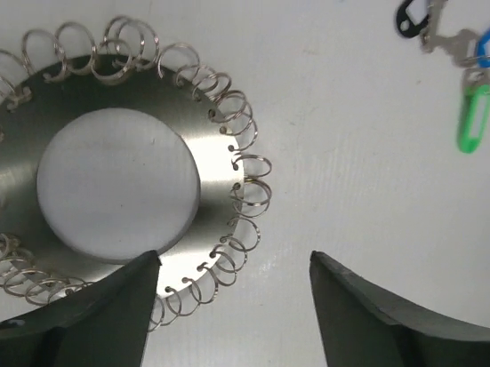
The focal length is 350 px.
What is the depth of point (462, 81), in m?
0.247
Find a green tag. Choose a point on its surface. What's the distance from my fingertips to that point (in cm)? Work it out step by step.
Where the fingertips would meet: pixel (232, 258), depth ≈ 14.9 cm
Green tag: pixel (478, 99), depth ≈ 24.9 cm
Ahead = object depth - fingertip depth = 24.9 - 14.9 = 10.0 cm
Right of the fingertips ≈ 17.7 cm
Down from the fingertips ≈ -10.3 cm
Total distance = √(ahead² + right² + down²) = √(10.0² + 17.7² + (-10.3)²) = 22.8 cm
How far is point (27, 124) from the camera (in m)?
0.172
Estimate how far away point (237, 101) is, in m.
0.202
